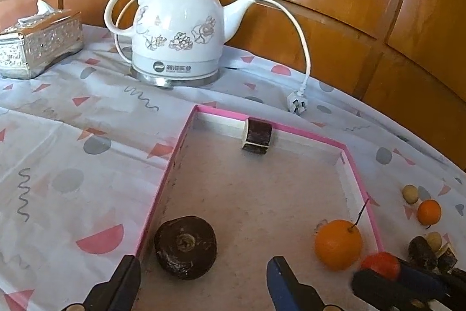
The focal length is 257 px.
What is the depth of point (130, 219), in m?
0.198
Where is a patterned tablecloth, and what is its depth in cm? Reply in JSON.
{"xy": [17, 151], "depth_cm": 23.1}
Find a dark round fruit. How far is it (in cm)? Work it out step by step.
Position in the image: (186, 248)
Edge pixels: (179, 217), (192, 279)
Apparent span = sqrt((192 - 179)^2 + (279 - 217)^2) = 63 px
Physical span: about 4.3 cm
Depth = focal length * physical span / apparent span = 257 * 4.3 / 63 = 17.5 cm
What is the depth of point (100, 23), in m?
0.508
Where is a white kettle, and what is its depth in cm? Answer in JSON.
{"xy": [180, 29], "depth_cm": 30.5}
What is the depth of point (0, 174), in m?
0.206
